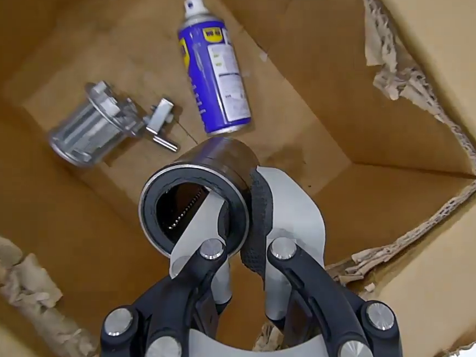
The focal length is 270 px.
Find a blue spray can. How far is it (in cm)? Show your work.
Pixel: (214, 71)
Edges: (186, 71), (236, 57)
Apparent size = √((236 - 186)² + (71 - 57)²) = 52 px
Physical size ≈ 4.4 cm
Depth = focal length · physical size / apparent size = 270 · 4.4 / 52 = 22.8 cm
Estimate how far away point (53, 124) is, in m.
0.244
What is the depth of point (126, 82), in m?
0.251
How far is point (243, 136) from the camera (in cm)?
27.3
